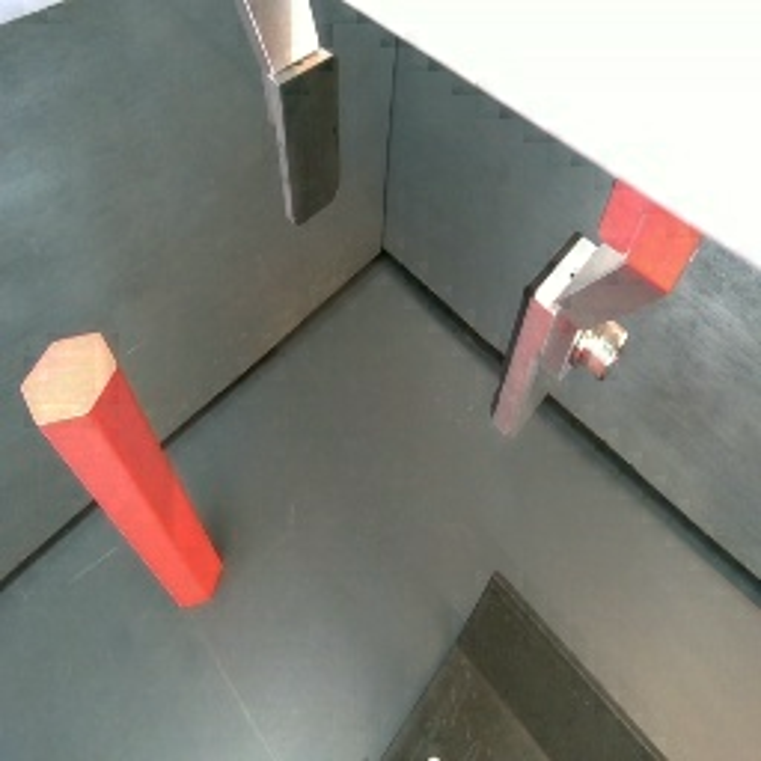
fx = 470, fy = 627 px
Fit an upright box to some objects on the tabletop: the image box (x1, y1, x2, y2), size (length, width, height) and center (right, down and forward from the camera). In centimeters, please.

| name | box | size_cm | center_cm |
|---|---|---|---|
| red hexagonal block | [21, 333, 223, 606] | [3.0, 3.0, 15.1] | [-11.2, 4.7, 22.4] |

